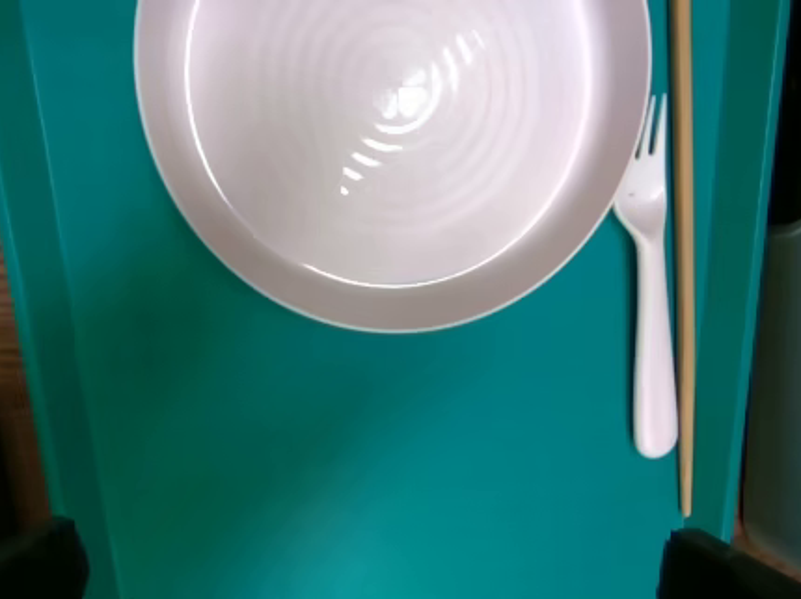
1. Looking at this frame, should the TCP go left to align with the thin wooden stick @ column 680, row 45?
No
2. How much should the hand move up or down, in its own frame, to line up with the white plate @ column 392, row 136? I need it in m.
0.038 metres up
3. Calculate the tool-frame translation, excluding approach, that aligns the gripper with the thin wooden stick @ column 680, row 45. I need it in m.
0.123 metres right / 0.071 metres up
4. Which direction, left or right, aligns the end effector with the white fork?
Right
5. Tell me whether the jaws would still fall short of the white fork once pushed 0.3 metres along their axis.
No
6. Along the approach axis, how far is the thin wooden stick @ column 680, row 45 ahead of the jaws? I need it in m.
Approx. 0.196 metres
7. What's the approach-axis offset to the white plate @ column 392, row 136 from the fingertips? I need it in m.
Approx. 0.176 metres
